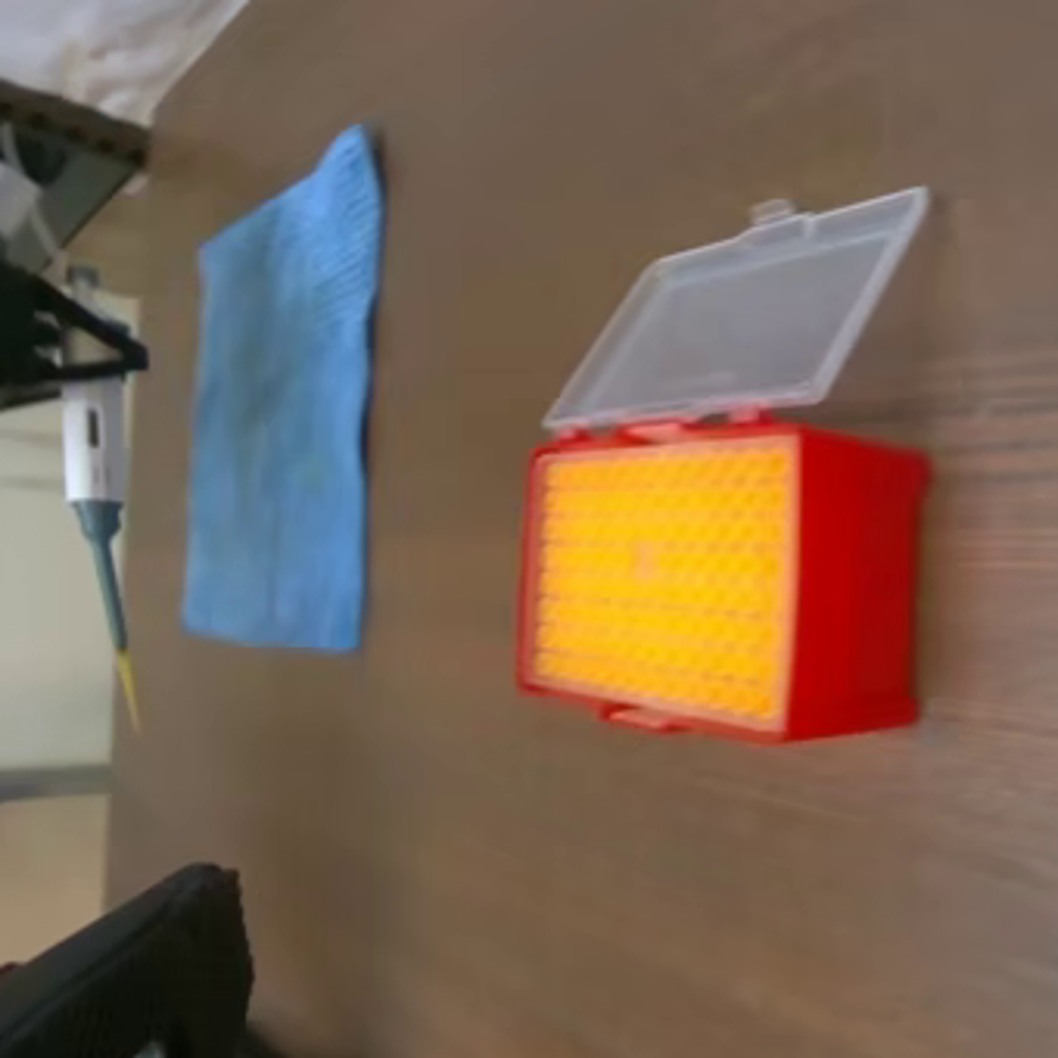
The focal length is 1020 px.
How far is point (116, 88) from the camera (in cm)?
93.1
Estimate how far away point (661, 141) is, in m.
0.404
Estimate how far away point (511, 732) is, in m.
0.458
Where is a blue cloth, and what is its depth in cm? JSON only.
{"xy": [297, 262], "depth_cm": 66.0}
